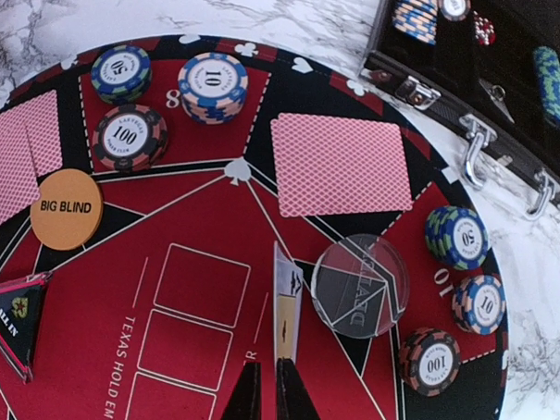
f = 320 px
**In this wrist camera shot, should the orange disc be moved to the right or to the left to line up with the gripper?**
Right.

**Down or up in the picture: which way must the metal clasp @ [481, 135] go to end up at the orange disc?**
Down.

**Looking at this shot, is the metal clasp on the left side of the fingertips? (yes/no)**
No.

